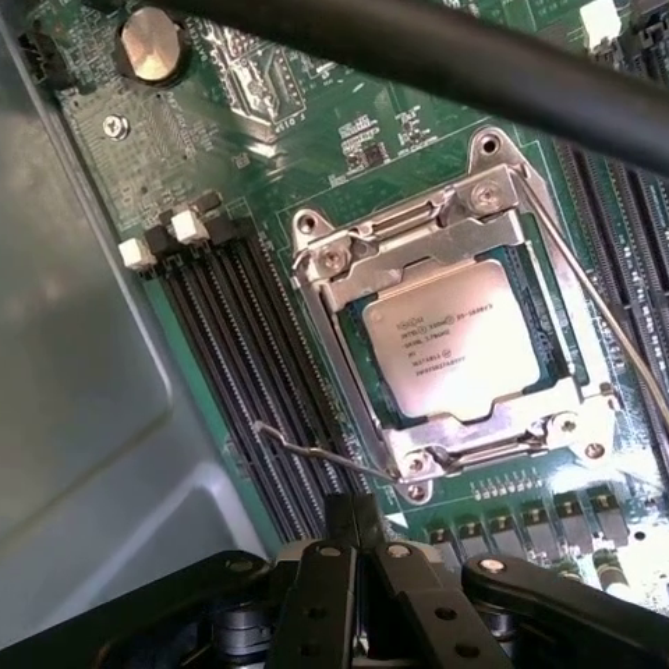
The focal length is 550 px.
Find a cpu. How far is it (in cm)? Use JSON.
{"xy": [457, 351], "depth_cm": 15.8}
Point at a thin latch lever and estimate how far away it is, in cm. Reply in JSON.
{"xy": [640, 365], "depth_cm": 15.1}
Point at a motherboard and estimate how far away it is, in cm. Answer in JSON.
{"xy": [283, 82], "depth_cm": 15.9}
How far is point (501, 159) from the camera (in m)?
0.148
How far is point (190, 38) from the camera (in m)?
0.162
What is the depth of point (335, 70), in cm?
15.4
